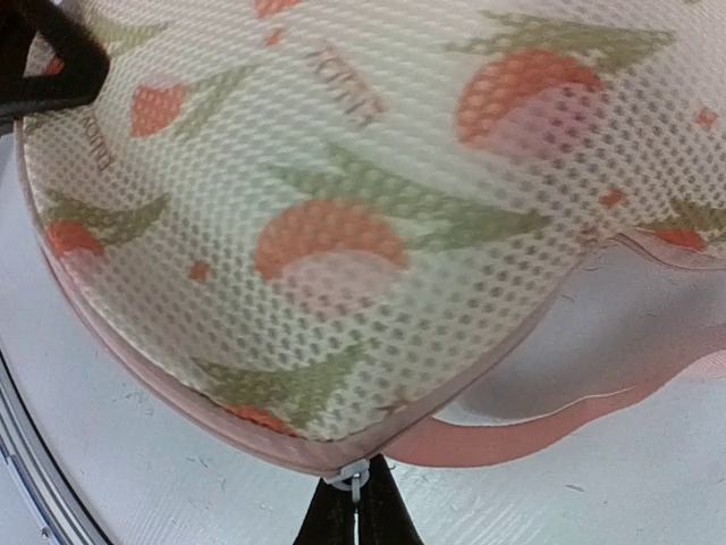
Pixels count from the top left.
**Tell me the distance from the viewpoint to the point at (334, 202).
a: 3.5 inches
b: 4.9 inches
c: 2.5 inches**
a

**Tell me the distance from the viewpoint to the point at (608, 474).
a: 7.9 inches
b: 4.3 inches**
b

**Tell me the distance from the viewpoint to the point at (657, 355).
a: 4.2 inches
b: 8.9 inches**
a

